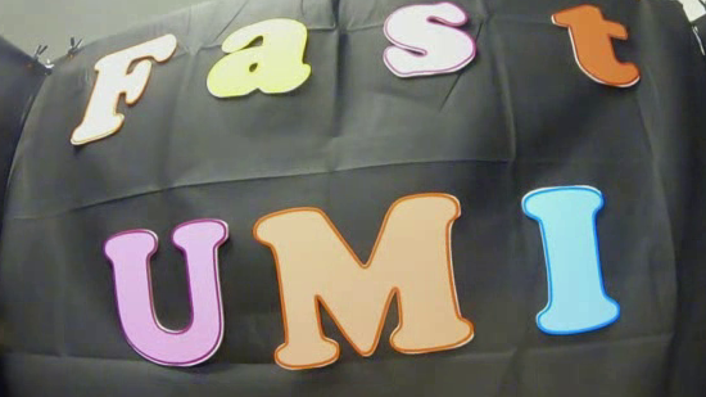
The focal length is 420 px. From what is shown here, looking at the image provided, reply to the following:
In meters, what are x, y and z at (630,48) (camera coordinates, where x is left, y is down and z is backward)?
(-0.727, -0.552, -0.958)

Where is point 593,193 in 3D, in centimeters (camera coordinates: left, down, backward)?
(-47.1, -3.8, -75.6)

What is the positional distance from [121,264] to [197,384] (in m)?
0.316

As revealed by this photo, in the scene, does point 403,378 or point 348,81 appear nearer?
point 403,378

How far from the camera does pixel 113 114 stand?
0.922 m

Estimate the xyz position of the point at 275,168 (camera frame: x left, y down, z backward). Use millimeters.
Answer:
(147, -70, -804)

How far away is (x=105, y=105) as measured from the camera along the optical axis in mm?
939

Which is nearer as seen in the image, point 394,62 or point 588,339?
point 588,339

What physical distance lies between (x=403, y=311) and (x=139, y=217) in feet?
1.881

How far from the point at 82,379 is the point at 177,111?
683mm

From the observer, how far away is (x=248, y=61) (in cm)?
93.2

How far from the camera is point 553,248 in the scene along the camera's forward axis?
717 millimetres

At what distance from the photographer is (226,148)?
83.5cm

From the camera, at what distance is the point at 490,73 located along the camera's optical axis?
879mm

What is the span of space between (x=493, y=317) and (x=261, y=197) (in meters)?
0.488

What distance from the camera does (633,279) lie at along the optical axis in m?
0.704

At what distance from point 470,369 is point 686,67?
117.2 cm

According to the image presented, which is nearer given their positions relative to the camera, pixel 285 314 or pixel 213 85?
pixel 285 314

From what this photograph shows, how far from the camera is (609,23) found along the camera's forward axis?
3.165ft

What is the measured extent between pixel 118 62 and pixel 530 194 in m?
1.112

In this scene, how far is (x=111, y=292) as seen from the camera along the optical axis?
0.763m
